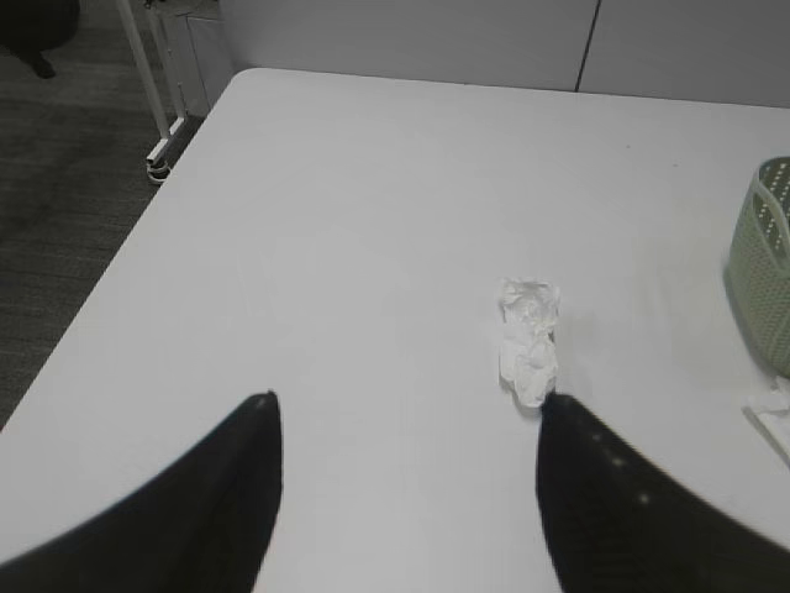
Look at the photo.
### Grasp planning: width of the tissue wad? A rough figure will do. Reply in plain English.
Approximately 4 centimeters.

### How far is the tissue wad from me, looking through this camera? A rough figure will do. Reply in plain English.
The tissue wad sits about 43 centimeters away.

